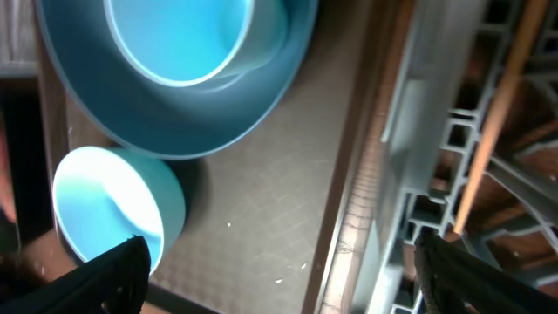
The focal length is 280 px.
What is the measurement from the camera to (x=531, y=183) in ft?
0.469

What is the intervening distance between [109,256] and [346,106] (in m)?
0.163

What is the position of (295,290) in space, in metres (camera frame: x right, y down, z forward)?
(0.016, 0.117, 0.244)

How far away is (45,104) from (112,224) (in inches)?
5.29

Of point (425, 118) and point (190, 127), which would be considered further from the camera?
point (190, 127)

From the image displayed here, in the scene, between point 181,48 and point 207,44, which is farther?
point 207,44

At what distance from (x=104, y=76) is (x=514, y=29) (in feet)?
0.890

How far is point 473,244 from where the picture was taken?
169 mm

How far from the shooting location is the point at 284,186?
224mm

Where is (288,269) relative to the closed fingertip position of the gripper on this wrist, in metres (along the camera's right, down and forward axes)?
(0.010, 0.062, 0.146)

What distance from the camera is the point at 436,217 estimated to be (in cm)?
18.1

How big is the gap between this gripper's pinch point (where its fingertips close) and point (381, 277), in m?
0.047

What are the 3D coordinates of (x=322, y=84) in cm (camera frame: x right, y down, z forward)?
(3.2, -5.0, 19.7)

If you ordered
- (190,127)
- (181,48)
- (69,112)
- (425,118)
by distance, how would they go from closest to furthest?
(425,118) → (181,48) → (190,127) → (69,112)

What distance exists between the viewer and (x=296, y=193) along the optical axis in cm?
22.2

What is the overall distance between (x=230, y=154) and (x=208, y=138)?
0.039m

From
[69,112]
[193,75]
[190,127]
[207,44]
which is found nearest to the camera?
[193,75]

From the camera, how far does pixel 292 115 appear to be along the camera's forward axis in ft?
0.686

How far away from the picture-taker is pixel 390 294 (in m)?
0.112

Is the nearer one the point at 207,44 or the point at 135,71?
the point at 207,44

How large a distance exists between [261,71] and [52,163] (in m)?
0.251

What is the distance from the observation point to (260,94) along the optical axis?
7.62 inches

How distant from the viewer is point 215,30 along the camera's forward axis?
0.202m

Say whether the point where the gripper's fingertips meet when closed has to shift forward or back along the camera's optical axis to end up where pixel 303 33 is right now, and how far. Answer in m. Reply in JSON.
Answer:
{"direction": "forward", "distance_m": 0.063}

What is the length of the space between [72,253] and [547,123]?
0.445m

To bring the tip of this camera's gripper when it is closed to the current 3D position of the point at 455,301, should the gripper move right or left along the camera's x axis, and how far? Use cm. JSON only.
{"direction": "right", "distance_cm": 4.7}

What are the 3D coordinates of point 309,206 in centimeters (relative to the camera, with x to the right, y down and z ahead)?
(2.5, 3.9, 22.1)
